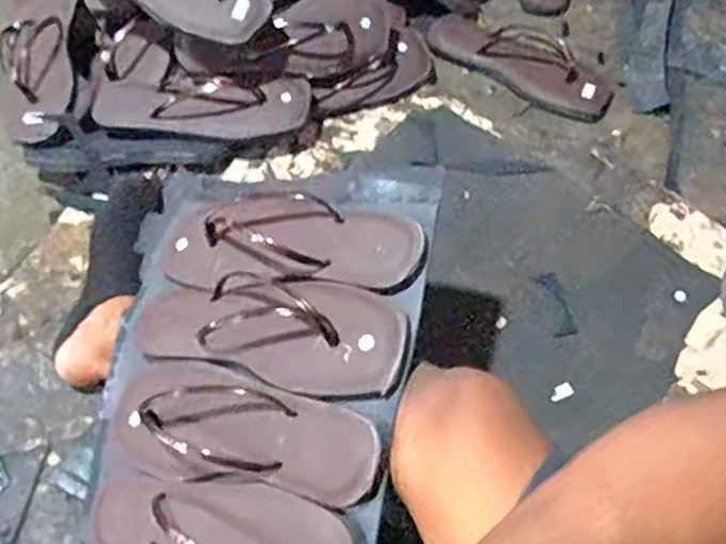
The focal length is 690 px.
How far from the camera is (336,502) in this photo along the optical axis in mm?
495

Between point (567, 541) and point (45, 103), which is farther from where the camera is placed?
point (45, 103)

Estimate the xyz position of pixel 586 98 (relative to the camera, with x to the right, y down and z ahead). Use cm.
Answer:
(28.3, -22.0, 87.3)

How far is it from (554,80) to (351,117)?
0.268 meters

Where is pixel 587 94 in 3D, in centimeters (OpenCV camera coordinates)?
(28.6, -22.7, 87.7)

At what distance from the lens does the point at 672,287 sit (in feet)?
2.410

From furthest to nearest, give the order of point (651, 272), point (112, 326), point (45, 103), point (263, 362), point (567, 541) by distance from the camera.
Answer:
point (45, 103), point (651, 272), point (112, 326), point (263, 362), point (567, 541)

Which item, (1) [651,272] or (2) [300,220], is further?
(1) [651,272]

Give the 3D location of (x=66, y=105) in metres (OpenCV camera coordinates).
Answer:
(-0.361, -0.202, 0.840)

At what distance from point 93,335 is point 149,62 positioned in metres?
0.370

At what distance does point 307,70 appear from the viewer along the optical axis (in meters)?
0.855

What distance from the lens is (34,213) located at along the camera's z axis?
0.834 metres

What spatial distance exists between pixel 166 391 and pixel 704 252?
1.909 feet

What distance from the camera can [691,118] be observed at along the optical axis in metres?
0.874

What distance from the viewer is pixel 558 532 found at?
265 millimetres

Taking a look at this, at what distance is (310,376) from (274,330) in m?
0.055

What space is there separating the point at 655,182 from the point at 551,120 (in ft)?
0.495

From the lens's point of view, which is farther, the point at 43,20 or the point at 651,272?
the point at 43,20

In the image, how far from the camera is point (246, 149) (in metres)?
0.840

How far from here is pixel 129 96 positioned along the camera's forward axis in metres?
0.846

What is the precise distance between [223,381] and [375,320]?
0.137 m

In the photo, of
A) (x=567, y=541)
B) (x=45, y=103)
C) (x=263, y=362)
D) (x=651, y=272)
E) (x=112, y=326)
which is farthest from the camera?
(x=45, y=103)

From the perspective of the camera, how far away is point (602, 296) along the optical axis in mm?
735
